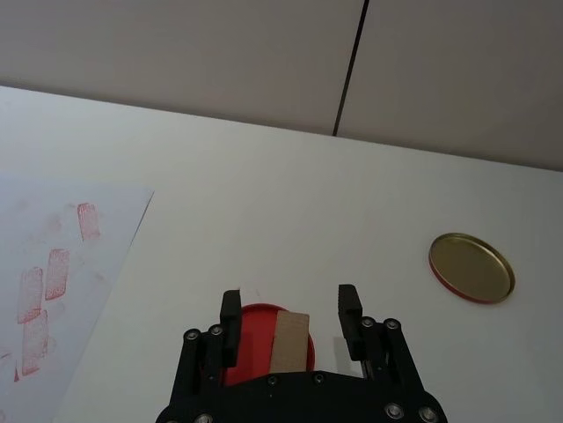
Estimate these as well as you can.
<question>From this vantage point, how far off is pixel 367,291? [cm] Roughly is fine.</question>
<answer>29cm</answer>
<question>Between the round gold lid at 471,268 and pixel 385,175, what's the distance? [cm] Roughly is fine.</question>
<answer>13cm</answer>
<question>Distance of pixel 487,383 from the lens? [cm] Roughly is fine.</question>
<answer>24cm</answer>
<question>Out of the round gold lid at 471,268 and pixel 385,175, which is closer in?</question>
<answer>the round gold lid at 471,268</answer>
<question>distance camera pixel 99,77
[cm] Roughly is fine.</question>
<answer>41cm</answer>
